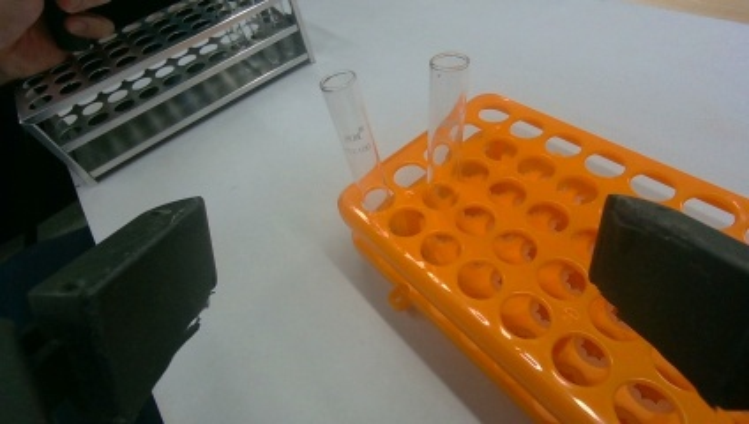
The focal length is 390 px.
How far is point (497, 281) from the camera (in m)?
0.159
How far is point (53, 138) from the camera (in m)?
0.305
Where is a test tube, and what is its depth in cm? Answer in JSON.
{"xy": [447, 64], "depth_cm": 14.4}
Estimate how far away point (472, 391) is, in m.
0.177
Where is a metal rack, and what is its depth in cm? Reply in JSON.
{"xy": [207, 48], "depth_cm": 36.1}
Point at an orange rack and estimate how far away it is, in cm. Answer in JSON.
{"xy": [477, 241], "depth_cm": 17.0}
